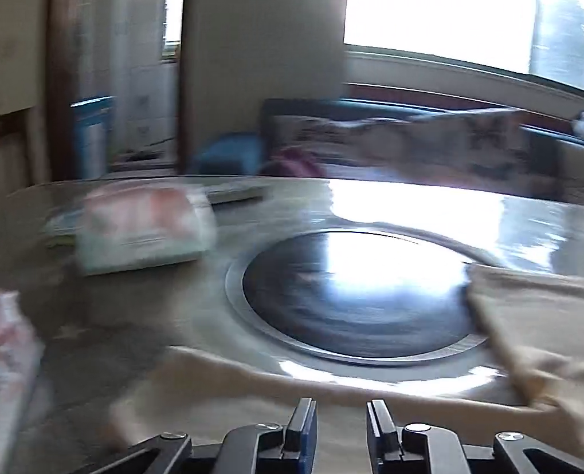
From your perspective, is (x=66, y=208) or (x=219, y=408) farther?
(x=66, y=208)

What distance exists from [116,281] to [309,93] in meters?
1.84

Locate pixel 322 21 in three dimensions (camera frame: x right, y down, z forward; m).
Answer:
(0.119, -1.072, 1.900)

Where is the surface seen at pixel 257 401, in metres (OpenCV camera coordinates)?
(-0.020, 0.087, 0.216)

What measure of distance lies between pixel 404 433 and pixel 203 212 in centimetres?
30.3

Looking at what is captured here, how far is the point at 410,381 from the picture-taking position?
0.24m

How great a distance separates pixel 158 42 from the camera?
148.71 inches

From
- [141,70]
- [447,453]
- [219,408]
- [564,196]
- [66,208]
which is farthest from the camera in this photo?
[141,70]

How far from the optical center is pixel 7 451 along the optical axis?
6.56 inches

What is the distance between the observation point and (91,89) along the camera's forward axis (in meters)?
3.75

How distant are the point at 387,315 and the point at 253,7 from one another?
1.97 meters

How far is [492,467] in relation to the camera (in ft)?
0.26

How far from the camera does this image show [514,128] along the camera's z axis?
6.034 feet

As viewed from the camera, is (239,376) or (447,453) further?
(239,376)

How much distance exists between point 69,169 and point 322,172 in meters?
1.57

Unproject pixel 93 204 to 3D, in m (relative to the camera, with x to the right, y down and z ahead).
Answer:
(-0.178, -0.035, 0.351)

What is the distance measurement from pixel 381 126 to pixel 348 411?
179.8 centimetres

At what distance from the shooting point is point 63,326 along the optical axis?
0.28m

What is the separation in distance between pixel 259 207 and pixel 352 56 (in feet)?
7.57

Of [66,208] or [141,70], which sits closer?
[66,208]

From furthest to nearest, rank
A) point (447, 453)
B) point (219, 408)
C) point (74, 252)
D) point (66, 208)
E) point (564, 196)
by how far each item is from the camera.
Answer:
1. point (564, 196)
2. point (66, 208)
3. point (74, 252)
4. point (219, 408)
5. point (447, 453)

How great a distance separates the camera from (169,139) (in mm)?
4121

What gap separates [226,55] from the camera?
1.95 meters
